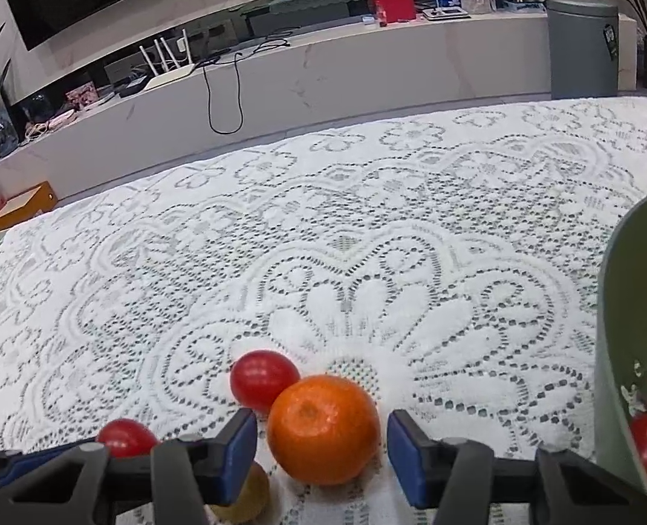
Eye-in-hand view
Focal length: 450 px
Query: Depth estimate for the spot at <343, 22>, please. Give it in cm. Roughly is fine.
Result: 160 centimetres
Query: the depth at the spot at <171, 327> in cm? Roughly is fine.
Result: 27 centimetres
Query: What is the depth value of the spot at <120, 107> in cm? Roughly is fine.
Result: 156 centimetres
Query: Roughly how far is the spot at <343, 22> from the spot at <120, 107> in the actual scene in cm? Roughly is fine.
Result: 91 centimetres
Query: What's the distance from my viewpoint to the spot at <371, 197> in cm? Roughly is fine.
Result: 33 centimetres
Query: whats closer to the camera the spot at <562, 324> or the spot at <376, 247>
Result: The spot at <562, 324>
